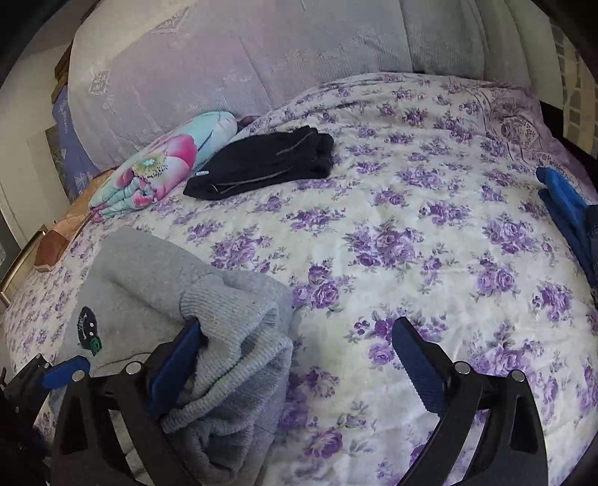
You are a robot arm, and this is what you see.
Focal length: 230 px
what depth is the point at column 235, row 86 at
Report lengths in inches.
around 23.1 inches
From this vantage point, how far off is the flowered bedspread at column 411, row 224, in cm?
around 22.5 centimetres
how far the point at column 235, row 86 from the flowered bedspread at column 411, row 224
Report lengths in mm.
around 716 millimetres
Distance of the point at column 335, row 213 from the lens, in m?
around 0.264 metres
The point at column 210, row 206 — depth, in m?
around 0.371 metres
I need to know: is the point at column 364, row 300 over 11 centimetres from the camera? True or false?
true
